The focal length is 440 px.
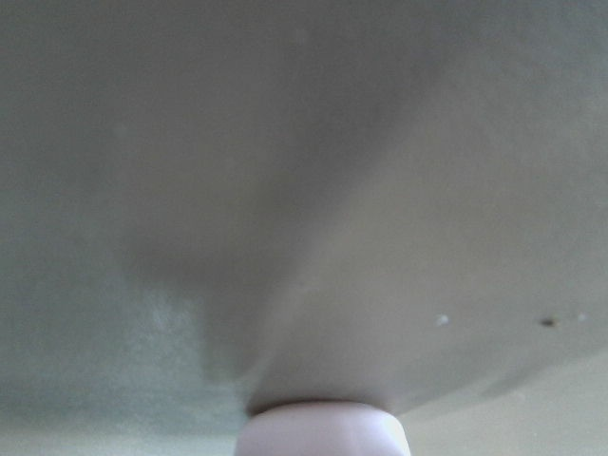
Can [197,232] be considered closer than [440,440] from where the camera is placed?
Yes

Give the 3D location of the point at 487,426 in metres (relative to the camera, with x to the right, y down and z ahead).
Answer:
(0.076, 0.083, 0.183)

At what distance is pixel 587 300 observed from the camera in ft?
0.285

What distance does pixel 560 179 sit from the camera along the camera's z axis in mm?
57

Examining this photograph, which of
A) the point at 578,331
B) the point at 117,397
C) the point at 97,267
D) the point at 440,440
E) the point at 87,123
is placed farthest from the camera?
the point at 440,440

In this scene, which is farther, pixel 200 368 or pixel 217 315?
pixel 200 368

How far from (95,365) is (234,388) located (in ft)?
0.125

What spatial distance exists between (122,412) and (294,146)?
0.130 metres

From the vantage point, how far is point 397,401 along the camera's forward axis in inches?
5.71

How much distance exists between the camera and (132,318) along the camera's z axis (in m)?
0.086

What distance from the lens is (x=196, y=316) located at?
0.086m

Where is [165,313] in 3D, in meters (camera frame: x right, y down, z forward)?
(-0.027, 0.017, 0.085)

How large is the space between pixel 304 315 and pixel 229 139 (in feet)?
0.158

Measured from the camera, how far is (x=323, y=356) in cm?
10.7

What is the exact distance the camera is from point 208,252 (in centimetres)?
6.8

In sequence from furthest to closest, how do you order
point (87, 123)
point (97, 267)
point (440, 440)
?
1. point (440, 440)
2. point (97, 267)
3. point (87, 123)

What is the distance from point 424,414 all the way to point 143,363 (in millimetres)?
106

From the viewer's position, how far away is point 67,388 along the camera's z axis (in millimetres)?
121

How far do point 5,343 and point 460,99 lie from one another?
0.101m

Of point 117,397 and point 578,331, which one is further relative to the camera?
point 117,397

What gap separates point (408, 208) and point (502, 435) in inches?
7.33

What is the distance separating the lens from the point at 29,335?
9.1 cm

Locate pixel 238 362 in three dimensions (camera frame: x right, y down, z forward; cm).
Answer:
(-1.6, 3.4, 10.8)
